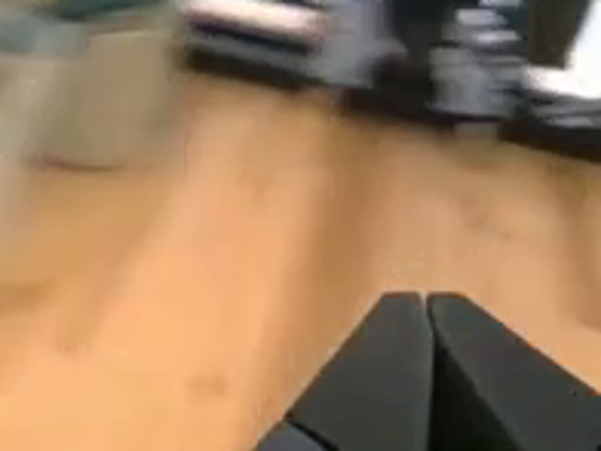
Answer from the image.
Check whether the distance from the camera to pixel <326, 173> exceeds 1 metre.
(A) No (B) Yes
A
